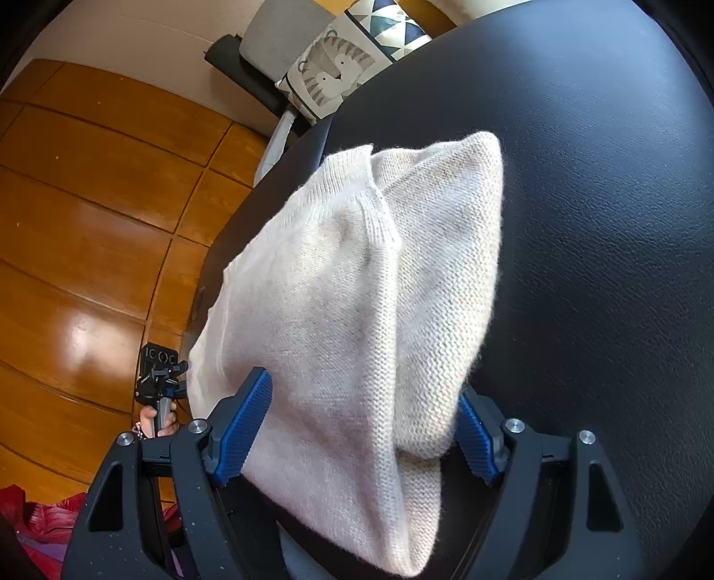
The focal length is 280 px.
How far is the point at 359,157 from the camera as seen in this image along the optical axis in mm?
197

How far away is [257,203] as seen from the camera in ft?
1.641

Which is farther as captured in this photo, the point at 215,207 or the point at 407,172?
the point at 215,207

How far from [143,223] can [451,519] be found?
4.258 ft

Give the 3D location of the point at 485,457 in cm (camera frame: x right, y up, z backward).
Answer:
(4.1, -4.8, -6.6)

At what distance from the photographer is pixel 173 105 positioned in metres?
0.964

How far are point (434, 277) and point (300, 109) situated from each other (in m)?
0.914

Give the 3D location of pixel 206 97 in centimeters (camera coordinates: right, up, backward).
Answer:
(-78.9, 109.5, -103.6)

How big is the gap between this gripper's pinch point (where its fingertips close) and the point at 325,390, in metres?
0.019

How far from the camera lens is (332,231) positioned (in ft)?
0.577

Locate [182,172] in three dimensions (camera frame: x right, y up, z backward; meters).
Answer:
(-0.803, 0.597, -1.019)

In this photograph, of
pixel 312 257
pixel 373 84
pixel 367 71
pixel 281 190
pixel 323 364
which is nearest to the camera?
pixel 323 364

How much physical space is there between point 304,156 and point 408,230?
1.014 ft

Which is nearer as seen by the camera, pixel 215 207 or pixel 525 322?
pixel 525 322

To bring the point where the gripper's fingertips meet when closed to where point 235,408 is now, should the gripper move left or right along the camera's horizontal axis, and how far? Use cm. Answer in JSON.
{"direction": "left", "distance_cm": 4.2}

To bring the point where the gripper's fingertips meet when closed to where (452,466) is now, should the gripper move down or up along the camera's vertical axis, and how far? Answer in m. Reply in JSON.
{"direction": "down", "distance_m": 0.037}

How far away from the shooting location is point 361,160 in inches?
7.64

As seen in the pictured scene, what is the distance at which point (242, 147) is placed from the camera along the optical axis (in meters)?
1.254

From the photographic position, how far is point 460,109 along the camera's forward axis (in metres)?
0.157

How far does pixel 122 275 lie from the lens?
813mm

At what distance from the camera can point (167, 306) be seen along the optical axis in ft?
3.072

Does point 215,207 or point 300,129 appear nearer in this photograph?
point 300,129

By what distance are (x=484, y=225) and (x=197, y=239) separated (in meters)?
1.225

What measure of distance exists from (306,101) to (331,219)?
0.790 meters

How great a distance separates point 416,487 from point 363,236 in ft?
0.429

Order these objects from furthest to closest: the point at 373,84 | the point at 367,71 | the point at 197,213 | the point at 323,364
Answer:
the point at 197,213, the point at 367,71, the point at 373,84, the point at 323,364

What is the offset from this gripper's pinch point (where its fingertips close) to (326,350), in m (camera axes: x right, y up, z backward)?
(-0.015, 0.008, -0.016)
